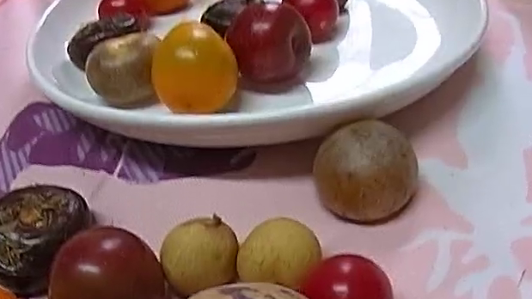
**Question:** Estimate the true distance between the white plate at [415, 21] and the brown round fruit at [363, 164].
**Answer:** 14.7cm

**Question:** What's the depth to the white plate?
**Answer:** 28.4cm

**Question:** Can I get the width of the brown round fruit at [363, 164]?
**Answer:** 3.9cm

